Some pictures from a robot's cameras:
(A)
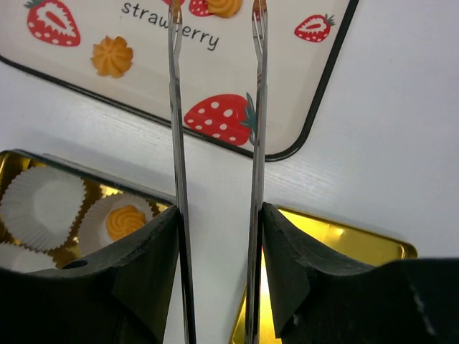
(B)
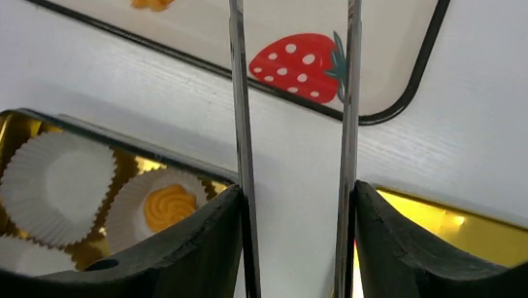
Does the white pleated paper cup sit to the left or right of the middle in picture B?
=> left
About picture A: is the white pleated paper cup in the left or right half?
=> left
